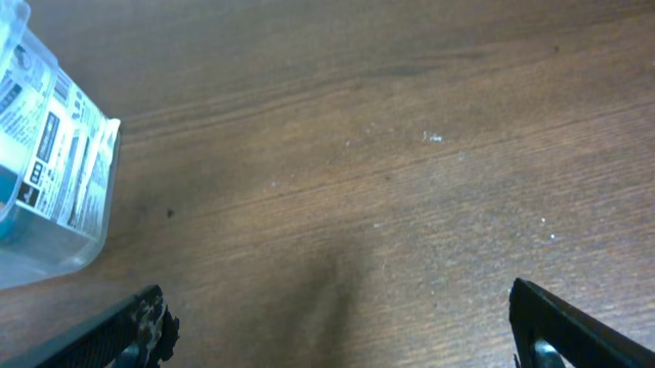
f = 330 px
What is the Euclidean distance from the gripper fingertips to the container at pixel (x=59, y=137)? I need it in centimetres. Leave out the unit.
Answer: 17.7
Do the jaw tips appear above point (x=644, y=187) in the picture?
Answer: no
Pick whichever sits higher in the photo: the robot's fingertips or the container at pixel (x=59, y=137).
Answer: the container at pixel (x=59, y=137)
